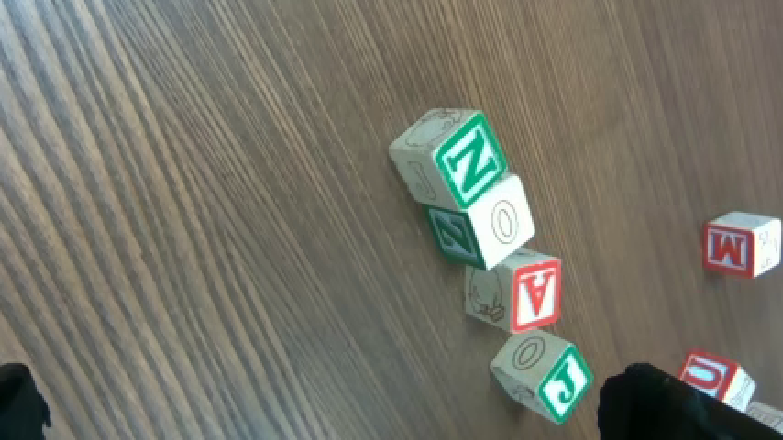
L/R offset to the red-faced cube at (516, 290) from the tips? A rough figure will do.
0.08 meters right
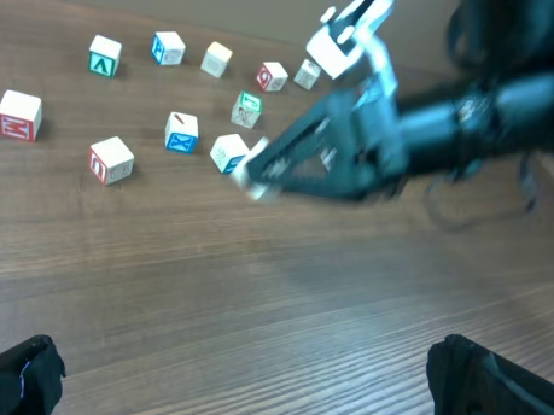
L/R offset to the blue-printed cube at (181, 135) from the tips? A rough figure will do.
0.07 meters left
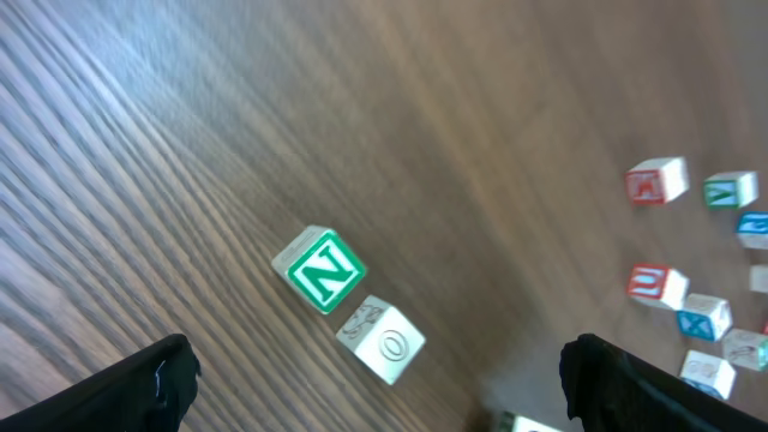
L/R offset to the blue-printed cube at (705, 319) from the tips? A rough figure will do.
0.30 meters right
